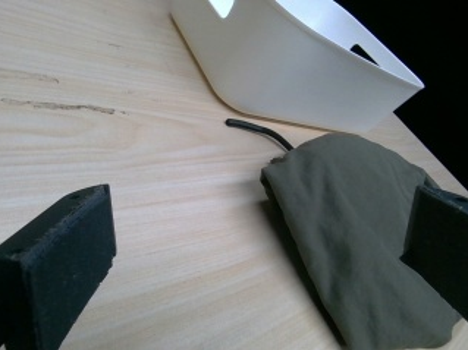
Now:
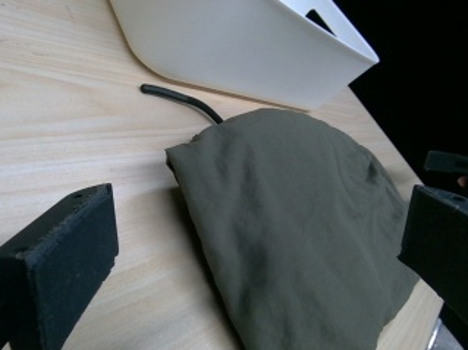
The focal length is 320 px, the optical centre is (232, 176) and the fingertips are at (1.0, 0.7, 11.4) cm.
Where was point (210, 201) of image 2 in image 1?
[301, 208]
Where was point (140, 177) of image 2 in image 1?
[237, 192]
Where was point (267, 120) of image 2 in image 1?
[335, 143]
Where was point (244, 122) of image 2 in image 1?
[317, 145]
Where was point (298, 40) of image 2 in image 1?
[347, 72]
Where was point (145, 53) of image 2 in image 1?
[227, 93]
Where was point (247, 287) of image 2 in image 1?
[335, 278]
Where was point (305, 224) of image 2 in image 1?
[378, 227]
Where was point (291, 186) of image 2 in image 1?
[362, 197]
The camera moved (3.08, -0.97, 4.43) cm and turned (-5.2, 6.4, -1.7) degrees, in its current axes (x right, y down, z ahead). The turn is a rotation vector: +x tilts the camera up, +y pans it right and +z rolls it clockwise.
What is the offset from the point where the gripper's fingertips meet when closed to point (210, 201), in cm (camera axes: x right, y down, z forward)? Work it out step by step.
In image 1: (301, 208)
Lens distortion: small
With the camera's turn undone = (301, 208) rotated by (5.2, -6.4, 1.7) degrees = (264, 180)
Disparity in x = 264 - 210 = 54 px
Pixels from centre = 264 - 232 = 32 px
Depth = (focal length * move right - pixels from centre * move ahead) / disparity = (320 * 3.08 - 32 * 4.43) / 54 = (985.6 - 141.76) / 54 = 843.84 / 54 = 15.6 cm
Right of the camera = (x - centre x) * depth / focal length = (210 - 232) * 15.6 / 320 = -1.1 cm
Down from the camera = (y - centre y) * depth / focal length = (201 - 176) * 15.6 / 320 = 1.2 cm
Offset = (right, down, depth) - fingertips = (-1.1, 1.2, 15.6) - (1.0, 0.7, 11.4) = (-2.1, 0.5, 4.2) cm
Is that point where the fingertips would close? no
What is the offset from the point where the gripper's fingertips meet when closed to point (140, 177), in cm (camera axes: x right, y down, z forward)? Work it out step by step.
In image 1: (237, 192)
Lens distortion: small
With the camera's turn undone = (237, 192) rotated by (5.2, -6.4, 1.7) degrees = (201, 163)
Disparity in x = 201 - 140 = 61 px
Pixels from centre = 201 - 232 = -31 px
Depth = (focal length * move right - pixels from centre * move ahead) / disparity = (320 * 3.08 - (-31) * 4.43) / 61 = (985.6 - (-137.33)) / 61 = 1122.93 / 61 = 18.4 cm
Right of the camera = (x - centre x) * depth / focal length = (140 - 232) * 18.4 / 320 = -5.3 cm
Down from the camera = (y - centre y) * depth / focal length = (177 - 176) * 18.4 / 320 = 0.1 cm
Offset = (right, down, depth) - fingertips = (-5.3, 0.1, 18.4) - (1.0, 0.7, 11.4) = (-6.3, -0.6, 7.0) cm
Is that point where the fingertips would close? no
